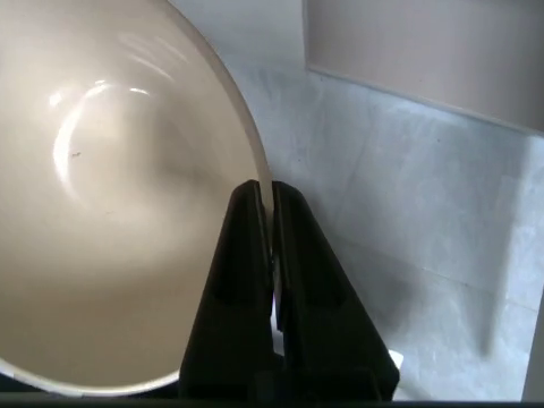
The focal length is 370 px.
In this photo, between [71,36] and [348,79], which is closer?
[71,36]

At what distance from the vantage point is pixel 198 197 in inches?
6.12

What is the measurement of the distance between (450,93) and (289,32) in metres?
0.250

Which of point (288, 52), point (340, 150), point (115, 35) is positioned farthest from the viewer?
point (340, 150)

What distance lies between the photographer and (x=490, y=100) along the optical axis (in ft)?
1.715

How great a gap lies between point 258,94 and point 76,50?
57.1 cm

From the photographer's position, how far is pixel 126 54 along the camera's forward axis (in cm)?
14.0

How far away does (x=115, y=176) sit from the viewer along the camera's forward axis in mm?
164

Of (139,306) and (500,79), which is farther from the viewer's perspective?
(500,79)

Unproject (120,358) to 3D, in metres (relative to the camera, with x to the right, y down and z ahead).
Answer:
(-0.060, 0.062, 0.143)

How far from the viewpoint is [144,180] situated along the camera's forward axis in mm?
162

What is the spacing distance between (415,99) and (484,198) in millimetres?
229

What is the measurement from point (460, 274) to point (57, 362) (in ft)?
2.169

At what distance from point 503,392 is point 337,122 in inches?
21.35

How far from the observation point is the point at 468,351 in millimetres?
669

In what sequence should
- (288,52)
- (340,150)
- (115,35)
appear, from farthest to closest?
(340,150)
(288,52)
(115,35)

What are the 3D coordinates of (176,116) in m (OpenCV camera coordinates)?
(-0.040, -0.036, 0.150)

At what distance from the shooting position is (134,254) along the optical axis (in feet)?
0.541

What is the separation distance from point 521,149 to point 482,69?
19.2 cm

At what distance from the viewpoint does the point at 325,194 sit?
0.687 m

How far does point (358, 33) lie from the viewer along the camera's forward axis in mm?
539

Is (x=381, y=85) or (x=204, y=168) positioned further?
(x=381, y=85)

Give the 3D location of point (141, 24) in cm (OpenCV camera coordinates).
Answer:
(-4.6, -6.3, 12.6)
